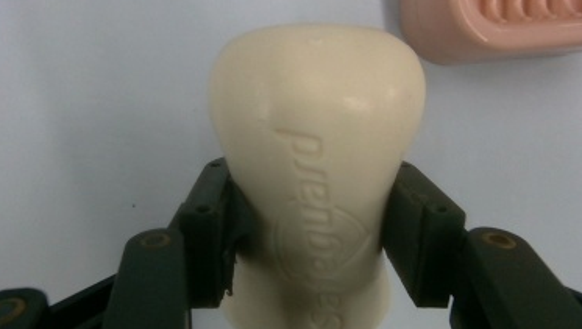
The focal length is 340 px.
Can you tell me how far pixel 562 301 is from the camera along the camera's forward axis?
0.054 m

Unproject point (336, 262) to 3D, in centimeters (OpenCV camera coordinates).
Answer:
(1.1, 2.3, 8.1)

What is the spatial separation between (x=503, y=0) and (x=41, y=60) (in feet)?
0.537

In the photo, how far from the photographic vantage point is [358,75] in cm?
7.2

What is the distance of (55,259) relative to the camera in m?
0.141

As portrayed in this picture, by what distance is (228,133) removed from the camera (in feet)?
0.253

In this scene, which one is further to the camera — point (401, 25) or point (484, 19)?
point (401, 25)

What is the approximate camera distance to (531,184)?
0.506 ft

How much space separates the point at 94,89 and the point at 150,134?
0.026 m

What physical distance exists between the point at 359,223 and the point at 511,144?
106 millimetres

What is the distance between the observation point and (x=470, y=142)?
146 millimetres

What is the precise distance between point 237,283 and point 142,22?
0.098m

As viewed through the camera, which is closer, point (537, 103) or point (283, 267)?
point (283, 267)

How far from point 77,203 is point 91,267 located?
3.0 centimetres

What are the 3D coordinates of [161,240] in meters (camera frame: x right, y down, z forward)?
(-0.025, 0.015, 0.066)

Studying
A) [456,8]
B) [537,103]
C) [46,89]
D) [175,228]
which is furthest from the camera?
[537,103]

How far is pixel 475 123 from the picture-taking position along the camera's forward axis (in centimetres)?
14.4

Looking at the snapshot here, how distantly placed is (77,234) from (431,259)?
0.450 feet

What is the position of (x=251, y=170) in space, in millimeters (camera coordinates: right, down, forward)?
(-9, 1, 77)

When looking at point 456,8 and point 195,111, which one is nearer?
point 456,8

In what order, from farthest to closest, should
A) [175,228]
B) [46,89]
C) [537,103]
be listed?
1. [537,103]
2. [46,89]
3. [175,228]

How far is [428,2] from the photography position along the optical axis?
0.364 ft

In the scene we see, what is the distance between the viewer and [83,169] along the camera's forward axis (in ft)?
0.434
